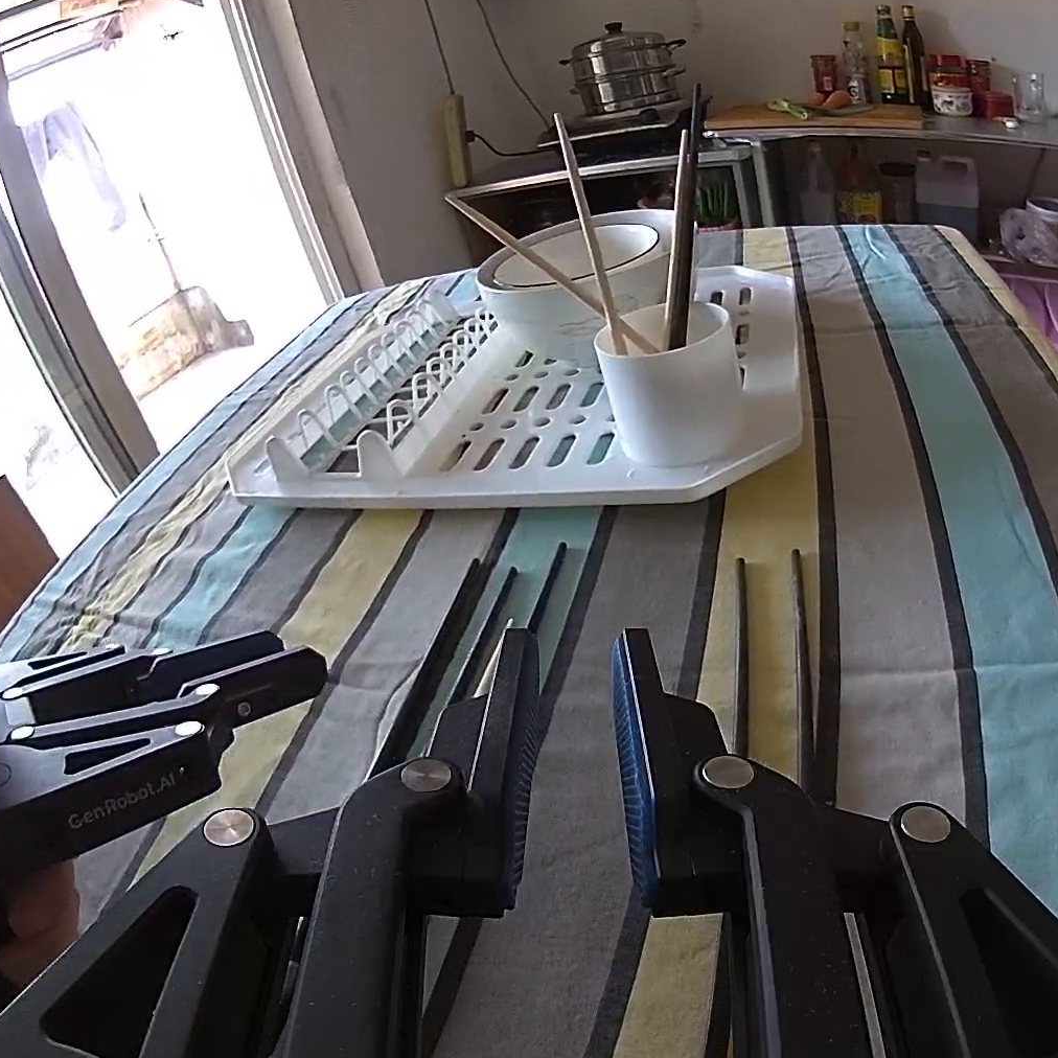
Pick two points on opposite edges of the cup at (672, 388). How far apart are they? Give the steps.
Actual size ≈ 6.2 cm
Edge pixels: (610, 404), (738, 372)
Apparent size = sqrt((738 - 610)^2 + (404 - 372)^2) = 132 px
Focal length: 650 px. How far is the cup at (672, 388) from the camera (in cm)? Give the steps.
Distance = focal length * actual size / apparent size = 650 * 6.2 / 132 = 30.5 cm
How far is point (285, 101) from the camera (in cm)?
106.1
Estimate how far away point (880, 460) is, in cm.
28.8
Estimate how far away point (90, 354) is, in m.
0.852
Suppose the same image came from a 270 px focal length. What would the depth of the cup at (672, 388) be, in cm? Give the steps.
Distance = focal length * actual size / apparent size = 270 * 6.2 / 132 = 12.7 cm
